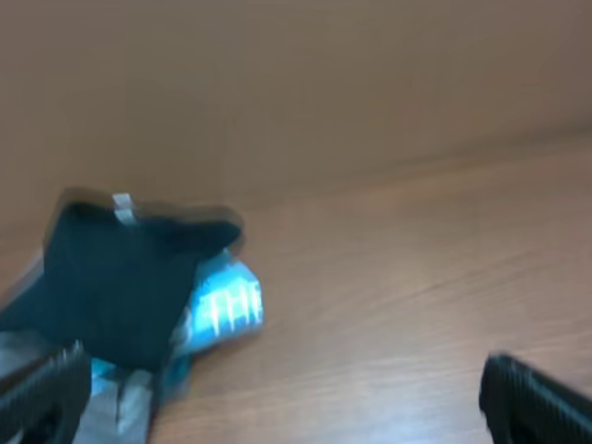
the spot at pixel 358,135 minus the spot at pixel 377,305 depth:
5.4 in
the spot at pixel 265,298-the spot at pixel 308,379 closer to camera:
the spot at pixel 308,379
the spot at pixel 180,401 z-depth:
20.2 in
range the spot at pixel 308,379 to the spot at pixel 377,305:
5.8 in
